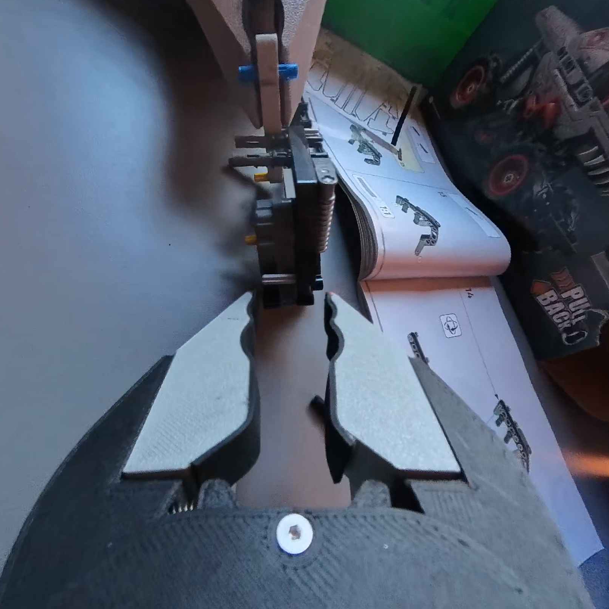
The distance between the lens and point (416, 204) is 22 centimetres.
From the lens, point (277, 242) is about 13 centimetres away.
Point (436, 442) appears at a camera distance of 7 centimetres.
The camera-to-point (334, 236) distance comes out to 21 centimetres.
